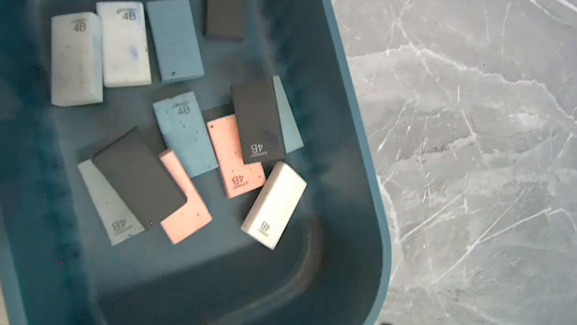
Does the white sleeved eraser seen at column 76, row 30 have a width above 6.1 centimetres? no
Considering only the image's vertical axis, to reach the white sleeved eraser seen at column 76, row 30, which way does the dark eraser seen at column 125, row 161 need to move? up
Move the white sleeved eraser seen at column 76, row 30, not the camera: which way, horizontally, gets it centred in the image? right
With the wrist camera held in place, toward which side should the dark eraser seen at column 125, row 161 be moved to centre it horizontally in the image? right
